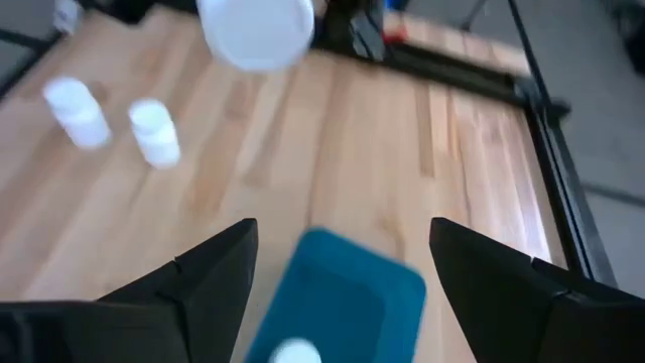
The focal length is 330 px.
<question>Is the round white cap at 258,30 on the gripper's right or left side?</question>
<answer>left</answer>
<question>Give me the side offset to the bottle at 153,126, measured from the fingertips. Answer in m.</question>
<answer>left 0.177</answer>
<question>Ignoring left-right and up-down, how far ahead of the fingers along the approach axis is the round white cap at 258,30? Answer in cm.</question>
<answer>2.0</answer>
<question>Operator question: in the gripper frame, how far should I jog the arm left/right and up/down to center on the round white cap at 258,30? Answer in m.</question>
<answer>left 0.030, up 0.064</answer>
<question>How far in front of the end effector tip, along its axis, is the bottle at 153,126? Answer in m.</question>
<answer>0.228</answer>
